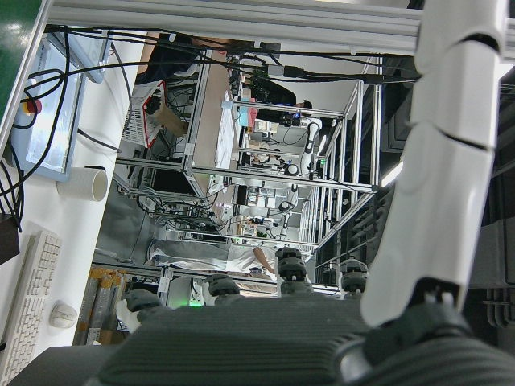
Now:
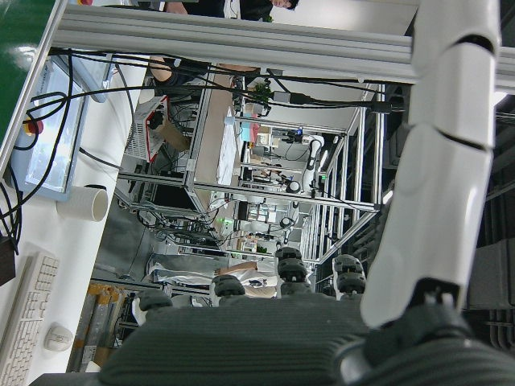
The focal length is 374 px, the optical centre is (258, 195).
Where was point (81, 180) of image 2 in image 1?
[80, 161]
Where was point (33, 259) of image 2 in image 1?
[36, 238]
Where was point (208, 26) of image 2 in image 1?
[200, 1]
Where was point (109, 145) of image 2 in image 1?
[107, 127]
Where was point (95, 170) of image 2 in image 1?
[94, 152]
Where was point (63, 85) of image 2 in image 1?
[59, 65]
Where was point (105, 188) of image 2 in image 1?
[104, 169]
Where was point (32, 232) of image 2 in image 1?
[34, 212]
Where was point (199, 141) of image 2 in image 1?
[196, 124]
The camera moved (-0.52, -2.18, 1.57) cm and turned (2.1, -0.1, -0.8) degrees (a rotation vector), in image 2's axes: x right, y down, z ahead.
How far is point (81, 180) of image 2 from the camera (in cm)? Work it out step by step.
In image 1: (80, 161)
Lens distortion: small
With the camera's turn undone = (80, 161) rotated by (-2.1, 0.1, 0.8) degrees = (82, 172)
Disparity in y = 172 - 180 = -8 px, too small to triangulate
Depth: about 100.0 cm
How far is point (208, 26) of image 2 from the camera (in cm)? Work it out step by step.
In image 1: (200, 1)
Lens distortion: small
With the camera's turn undone = (200, 1) rotated by (-2.1, 0.1, 0.8) degrees = (204, 17)
Disparity in y = 17 - 26 = -9 px, too small to triangulate
Depth: about 53.9 cm
